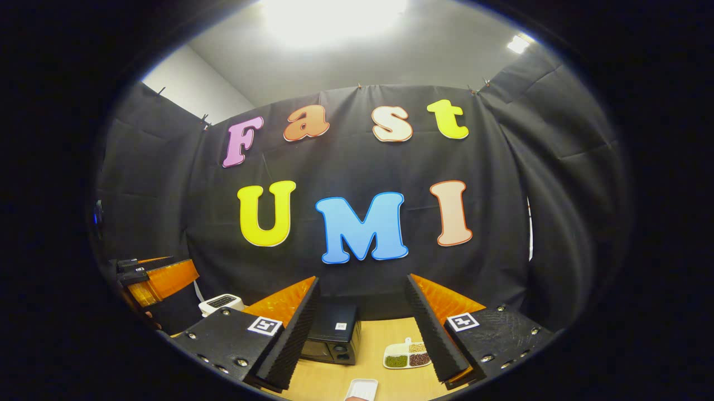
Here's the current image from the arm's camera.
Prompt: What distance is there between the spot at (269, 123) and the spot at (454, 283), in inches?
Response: Around 50.2 inches.

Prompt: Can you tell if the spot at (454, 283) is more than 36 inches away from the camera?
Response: No.

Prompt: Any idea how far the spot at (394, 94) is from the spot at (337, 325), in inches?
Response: Around 47.6 inches.

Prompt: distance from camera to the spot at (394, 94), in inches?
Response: Around 32.0 inches.

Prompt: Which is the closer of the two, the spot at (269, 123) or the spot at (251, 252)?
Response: The spot at (251, 252).

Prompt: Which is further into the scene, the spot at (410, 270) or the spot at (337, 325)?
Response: The spot at (410, 270).

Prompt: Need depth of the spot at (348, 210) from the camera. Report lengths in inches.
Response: Around 27.8 inches.

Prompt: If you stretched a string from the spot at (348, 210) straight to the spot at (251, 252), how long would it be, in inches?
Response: Around 19.7 inches.

